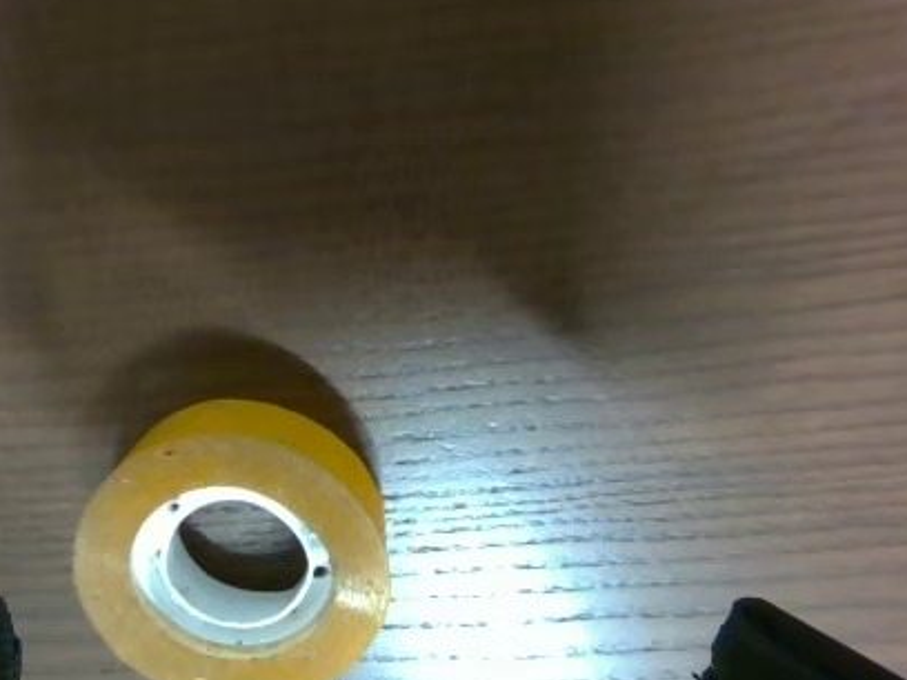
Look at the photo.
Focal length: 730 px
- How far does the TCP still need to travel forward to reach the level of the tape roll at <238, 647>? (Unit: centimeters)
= 2.6
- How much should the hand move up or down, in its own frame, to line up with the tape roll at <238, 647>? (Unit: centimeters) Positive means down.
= 2.9
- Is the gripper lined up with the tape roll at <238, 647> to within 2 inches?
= Yep
